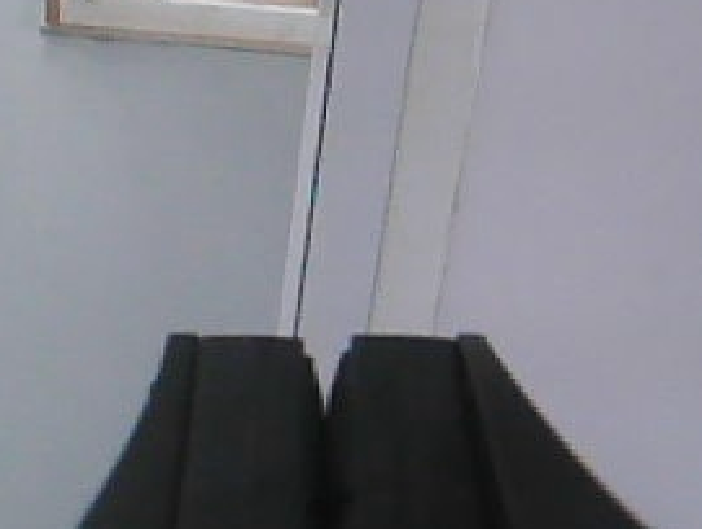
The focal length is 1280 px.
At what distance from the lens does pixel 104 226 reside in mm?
2136

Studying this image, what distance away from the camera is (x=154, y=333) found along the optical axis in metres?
1.93

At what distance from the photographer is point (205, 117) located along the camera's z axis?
2555 millimetres

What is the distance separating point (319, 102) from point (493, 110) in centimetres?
7.1

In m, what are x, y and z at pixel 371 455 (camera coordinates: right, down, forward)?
(0.001, 0.014, 0.098)

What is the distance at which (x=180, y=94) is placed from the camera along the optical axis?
8.649 ft

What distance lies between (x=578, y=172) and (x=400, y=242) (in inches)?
3.19

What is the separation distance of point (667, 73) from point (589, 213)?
0.228ft

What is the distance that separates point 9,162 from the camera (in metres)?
2.29

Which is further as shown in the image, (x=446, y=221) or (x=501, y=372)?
(x=446, y=221)

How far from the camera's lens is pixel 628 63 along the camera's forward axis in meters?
0.52

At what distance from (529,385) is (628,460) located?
6.8cm

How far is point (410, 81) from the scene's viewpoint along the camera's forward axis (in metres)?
0.50

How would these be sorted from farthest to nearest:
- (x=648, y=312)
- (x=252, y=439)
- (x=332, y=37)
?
(x=648, y=312), (x=332, y=37), (x=252, y=439)

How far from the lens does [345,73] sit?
0.49 meters

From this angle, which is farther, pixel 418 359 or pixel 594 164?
pixel 594 164

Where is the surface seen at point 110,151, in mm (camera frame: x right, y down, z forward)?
(-448, -207, 2369)

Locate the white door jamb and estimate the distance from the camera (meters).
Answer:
(407, 27), 0.484 meters
